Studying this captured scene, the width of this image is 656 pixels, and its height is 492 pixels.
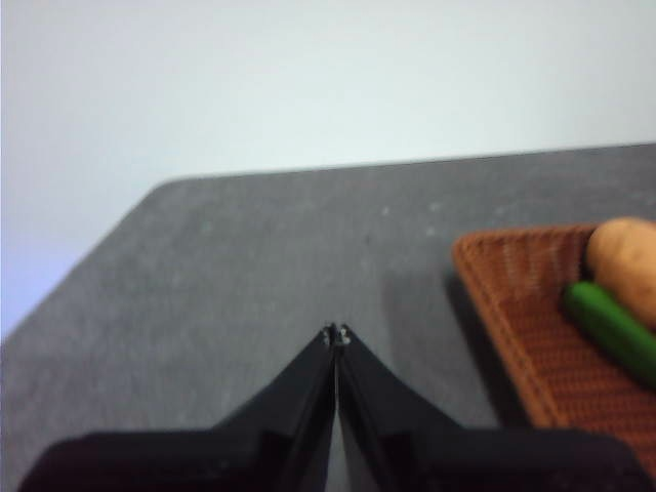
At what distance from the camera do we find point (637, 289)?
0.34 m

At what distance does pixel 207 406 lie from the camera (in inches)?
13.29

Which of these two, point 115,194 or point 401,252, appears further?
point 115,194

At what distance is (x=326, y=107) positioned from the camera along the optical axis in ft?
2.44

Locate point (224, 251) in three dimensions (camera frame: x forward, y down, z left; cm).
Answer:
(54.8, 0.6, 13.0)

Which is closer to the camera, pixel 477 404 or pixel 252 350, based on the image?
pixel 477 404

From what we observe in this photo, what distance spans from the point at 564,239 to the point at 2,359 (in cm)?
49.6

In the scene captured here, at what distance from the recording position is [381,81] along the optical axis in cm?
73.1

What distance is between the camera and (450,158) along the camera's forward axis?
0.80m

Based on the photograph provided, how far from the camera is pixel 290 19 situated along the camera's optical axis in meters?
0.68

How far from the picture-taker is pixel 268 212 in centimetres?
64.3

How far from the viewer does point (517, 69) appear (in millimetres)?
732

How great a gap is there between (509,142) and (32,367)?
2.401 ft

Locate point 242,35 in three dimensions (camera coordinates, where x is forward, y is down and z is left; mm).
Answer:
(690, -312, 137)

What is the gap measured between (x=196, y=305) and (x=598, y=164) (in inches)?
24.46

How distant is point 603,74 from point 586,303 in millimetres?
557

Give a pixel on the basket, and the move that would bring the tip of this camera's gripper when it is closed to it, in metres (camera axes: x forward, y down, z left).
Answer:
[529, 309], offset (0.271, 0.023, -0.162)
